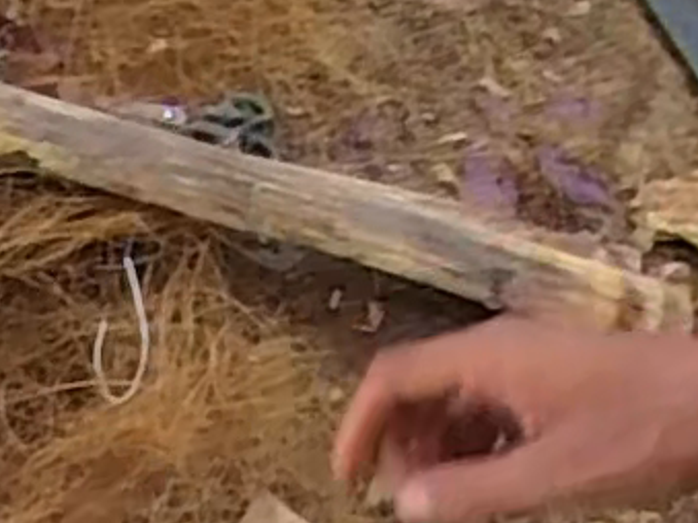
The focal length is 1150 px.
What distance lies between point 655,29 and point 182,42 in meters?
0.31

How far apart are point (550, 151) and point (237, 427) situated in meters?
0.28

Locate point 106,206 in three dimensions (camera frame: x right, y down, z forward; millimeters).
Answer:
(-128, -28, 599)

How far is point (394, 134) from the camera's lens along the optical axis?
750 millimetres

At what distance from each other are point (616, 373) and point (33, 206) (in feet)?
0.96

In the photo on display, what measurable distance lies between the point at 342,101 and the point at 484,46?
0.11 metres

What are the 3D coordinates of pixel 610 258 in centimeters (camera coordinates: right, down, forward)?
(14.3, -0.3, 70.5)

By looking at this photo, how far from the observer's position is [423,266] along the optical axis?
0.64 m

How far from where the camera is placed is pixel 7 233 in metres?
0.57

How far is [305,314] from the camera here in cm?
68.9

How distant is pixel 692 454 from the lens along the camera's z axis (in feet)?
1.46

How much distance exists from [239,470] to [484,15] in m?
0.37

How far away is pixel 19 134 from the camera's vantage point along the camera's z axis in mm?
587

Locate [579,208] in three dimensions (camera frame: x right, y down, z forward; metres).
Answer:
(0.133, -0.033, 0.738)

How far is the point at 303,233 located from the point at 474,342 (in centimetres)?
17.2

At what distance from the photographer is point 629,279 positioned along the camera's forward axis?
2.237 ft

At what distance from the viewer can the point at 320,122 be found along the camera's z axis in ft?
2.43

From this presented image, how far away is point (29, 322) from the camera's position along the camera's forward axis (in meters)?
0.59
